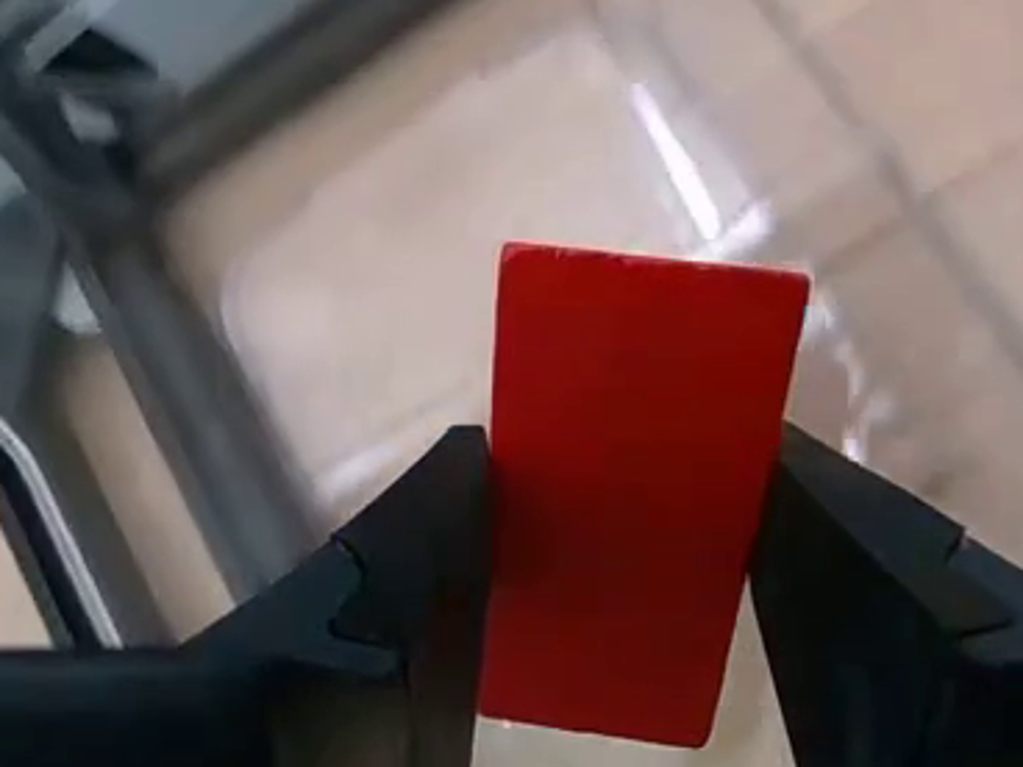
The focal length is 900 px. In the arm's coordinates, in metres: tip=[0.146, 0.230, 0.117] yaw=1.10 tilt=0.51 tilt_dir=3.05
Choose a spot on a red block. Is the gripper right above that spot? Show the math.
Red block: at (646, 343)
Going straight down, the gripper lands at: (604, 484)
Error right in the image ≈ 0.007 m
Error up in the image ≈ 0.015 m
Image right, in the arm's axes = (cos(yaw), sin(yaw)) = (cos(1.10), sin(1.10)) = (0.454, 0.891)
Image up, in the arm's axes = (-sin(yaw), cos(yaw)) = (-0.891, 0.454)
Move = error right × image right + error up × image up = 0.007 × (0.454, 0.891) + 0.015 × (-0.891, 0.454) = (-0.010, 0.013) m
Target = tip + move = (0.146, 0.230) + (-0.010, 0.013) = (0.136, 0.243) m
Length of the move = √((-0.010)² + 0.013²) = 0.016 m
Lined up (within 0.02 m)? 0.016 < 0.02, so yes
